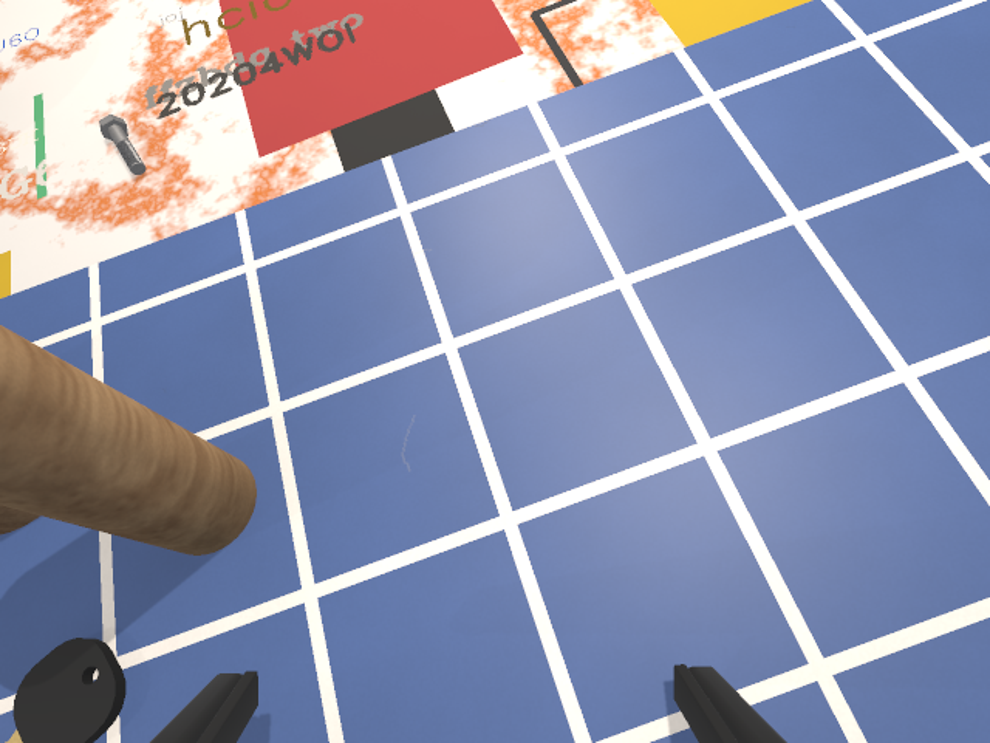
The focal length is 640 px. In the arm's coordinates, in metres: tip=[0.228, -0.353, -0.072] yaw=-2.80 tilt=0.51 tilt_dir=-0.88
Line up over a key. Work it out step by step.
Key: at (70, 695)
Going straight down, the gripper lands at: (481, 682)
Offset right in the picture ≈ -0.095 m
Offset up in the picture ≈ -0.001 m
Picture right, in the arm's axes = (cos(yaw), sin(yaw)) = (cos(-2.80), sin(-2.80)) = (-0.942, -0.335)
Picture up, in the arm's axes = (-sin(yaw), cos(yaw)) = (0.335, -0.942)
Move = offset right × picture right + offset up × picture up = -0.095 × (-0.942, -0.335) + (-0.001) × (0.335, -0.942) = (0.089, 0.033) m
New position = tip + move = (0.228, -0.353) + (0.089, 0.033) = (0.317, -0.320) m
Distance to move = √(0.089² + 0.033²) = 0.095 m
Already lined up (within 0.02 m)? 0.095 ≥ 0.02, so no
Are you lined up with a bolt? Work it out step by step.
Bolt: at (121, 141)
Going straight down, the gripper lands at: (481, 682)
Offset right in the picture ≈ -0.124 m
Offset up in the picture ≈ 0.169 m
Picture right, in the arm's axes = (cos(yaw), sin(yaw)) = (cos(-2.80), sin(-2.80)) = (-0.942, -0.335)
Picture up, in the arm's axes = (-sin(yaw), cos(yaw)) = (0.335, -0.942)
Move = offset right × picture right + offset up × picture up = -0.124 × (-0.942, -0.335) + 0.169 × (0.335, -0.942) = (0.173, -0.118) m
New position = tip + move = (0.228, -0.353) + (0.173, -0.118) = (0.401, -0.471) m
Distance to move = √(0.173² + (-0.118)²) = 0.209 m
Lined up (within 0.02 m)? 0.209 ≥ 0.02, so no
